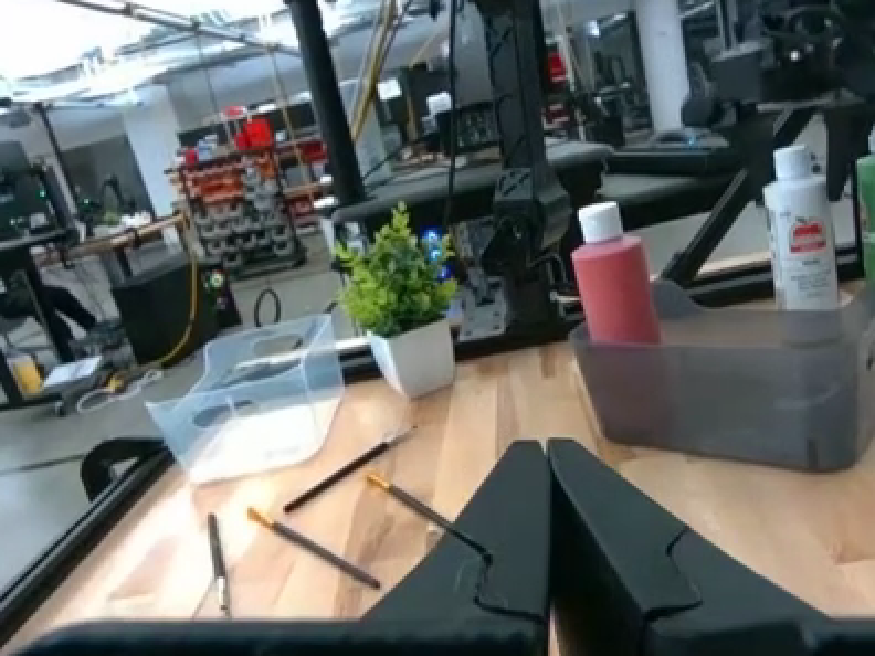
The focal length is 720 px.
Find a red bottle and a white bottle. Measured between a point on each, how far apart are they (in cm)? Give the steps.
Red bottle: at (613, 268), depth ~ 50.0 cm
White bottle: at (794, 195), depth ~ 47.4 cm
Difference in the image plane ~ 12.5 cm
Depth difference = 50.0 - 47.4 = 2.6 cm
Distance = sqrt(difference in the image plane**2 + depth difference**2) = sqrt(12.5**2 + 2.6**2) = 12.8 cm
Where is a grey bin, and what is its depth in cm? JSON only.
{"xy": [761, 387], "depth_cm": 43.8}
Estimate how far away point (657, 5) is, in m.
3.94
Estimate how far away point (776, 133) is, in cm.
65.0
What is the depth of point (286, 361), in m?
0.74
